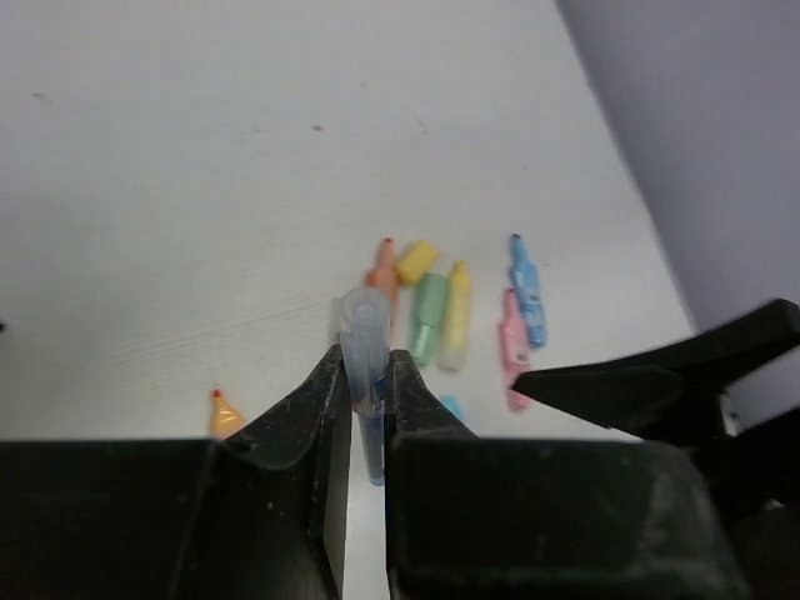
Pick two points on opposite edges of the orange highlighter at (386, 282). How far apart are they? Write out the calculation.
Physical span ≈ 2.7 cm
Edge pixels: (366, 282), (398, 282)
Span in pixels = 398 - 366 = 32 px
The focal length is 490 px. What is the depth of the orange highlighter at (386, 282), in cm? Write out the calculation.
Depth = focal length × physical span / span in pixels = 490 × 2.7 / 32 = 41.3 cm
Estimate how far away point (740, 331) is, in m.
0.208
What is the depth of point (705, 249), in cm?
61.5
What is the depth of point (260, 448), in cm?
7.5
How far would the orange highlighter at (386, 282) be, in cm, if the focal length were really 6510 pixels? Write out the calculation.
Depth = focal length × physical span / span in pixels = 6510 × 2.7 / 32 = 549.3 cm
